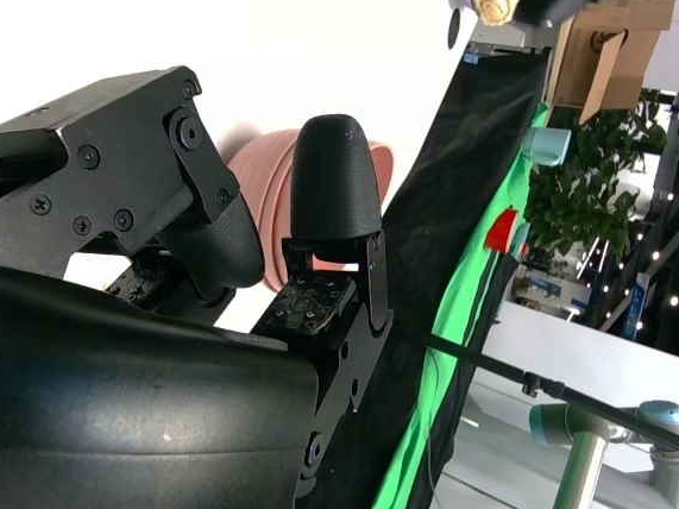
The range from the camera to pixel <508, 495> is 1995 mm.
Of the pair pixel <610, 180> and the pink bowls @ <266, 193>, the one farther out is pixel <610, 180>.
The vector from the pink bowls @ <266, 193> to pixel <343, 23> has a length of 210 mm.
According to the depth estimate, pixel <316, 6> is 374 mm from the camera.
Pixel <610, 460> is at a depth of 1679 mm.
